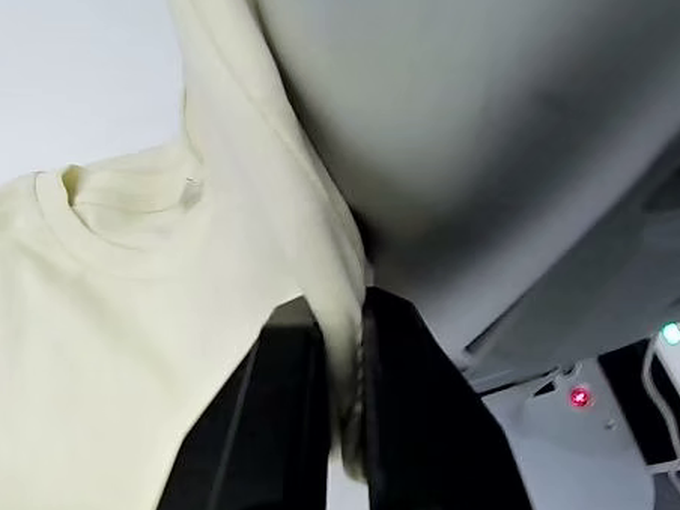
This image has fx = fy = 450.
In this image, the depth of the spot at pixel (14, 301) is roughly 258 mm.
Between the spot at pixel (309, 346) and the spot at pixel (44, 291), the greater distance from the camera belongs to the spot at pixel (44, 291).
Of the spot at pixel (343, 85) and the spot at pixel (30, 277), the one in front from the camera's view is the spot at pixel (343, 85).
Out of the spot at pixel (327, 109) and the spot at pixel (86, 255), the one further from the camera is the spot at pixel (86, 255).
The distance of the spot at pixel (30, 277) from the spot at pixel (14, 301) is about 15 mm.
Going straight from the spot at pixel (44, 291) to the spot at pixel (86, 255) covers 29 mm.
